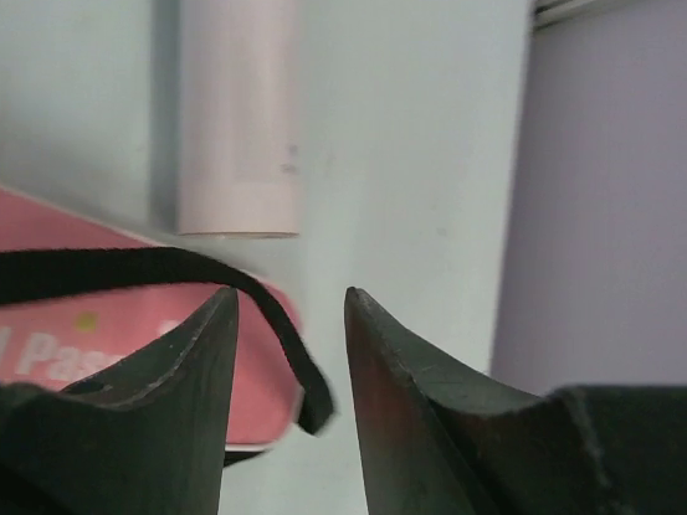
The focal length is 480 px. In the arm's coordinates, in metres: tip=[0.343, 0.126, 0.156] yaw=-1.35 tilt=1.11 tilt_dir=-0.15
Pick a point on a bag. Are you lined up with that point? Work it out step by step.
Bag: pixel (75, 308)
Where the gripper would land, going straight down: (159, 287)
Error right in the image ≈ -0.039 m
Error up in the image ≈ -0.009 m
Image right, in the arm's axes = (cos(yaw), sin(yaw)) = (cos(-1.35), sin(-1.35)) = (0.219, -0.976)
Image up, in the arm's axes = (-sin(yaw), cos(yaw)) = (0.976, 0.219)
Move = error right × image right + error up × image up = -0.039 × (0.219, -0.976) + (-0.009) × (0.976, 0.219) = (-0.017, 0.036) m
Target = tip + move = (0.343, 0.126) + (-0.017, 0.036) = (0.326, 0.162) m
Length of the move = √((-0.017)² + 0.036²) = 0.040 m
Lined up (within 0.02 m)? 0.040 ≥ 0.02, so no
